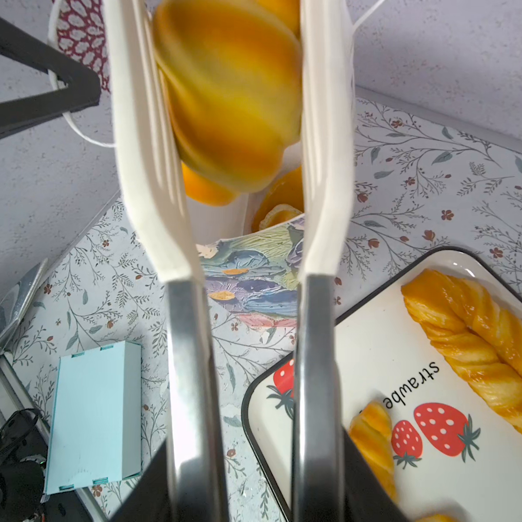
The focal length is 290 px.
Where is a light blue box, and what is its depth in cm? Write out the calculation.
Location: (95, 430)
Edges: (52, 418), (140, 418)
Span in pixels = 140 - 52 = 88 px
Real span: about 11.2 cm
Depth = focal length * real span / span in pixels = 290 * 11.2 / 88 = 36.9 cm
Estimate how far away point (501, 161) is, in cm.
42.9
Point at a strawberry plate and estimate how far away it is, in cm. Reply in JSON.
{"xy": [472, 472], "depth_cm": 30.3}
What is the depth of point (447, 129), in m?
0.47
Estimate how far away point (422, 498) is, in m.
0.30
